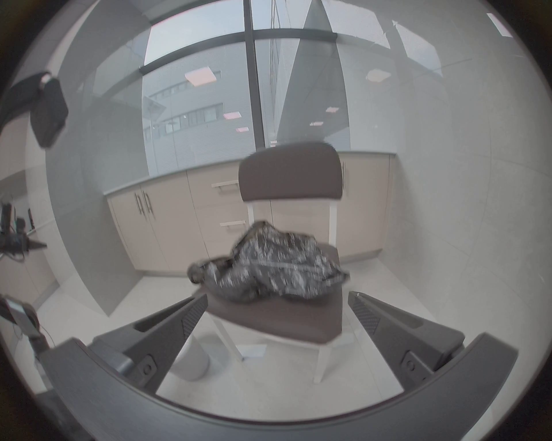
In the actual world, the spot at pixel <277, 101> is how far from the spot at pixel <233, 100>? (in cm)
37.0 cm
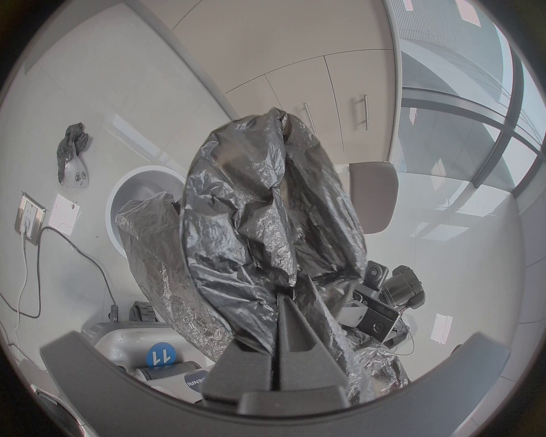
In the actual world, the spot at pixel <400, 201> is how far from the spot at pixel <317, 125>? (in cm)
115.1 cm
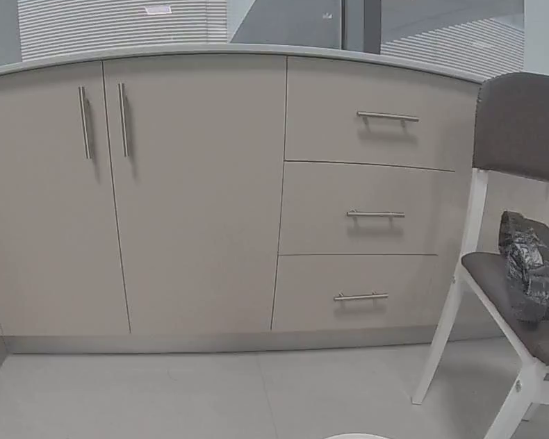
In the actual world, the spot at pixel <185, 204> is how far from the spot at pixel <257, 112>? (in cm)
25.1 cm
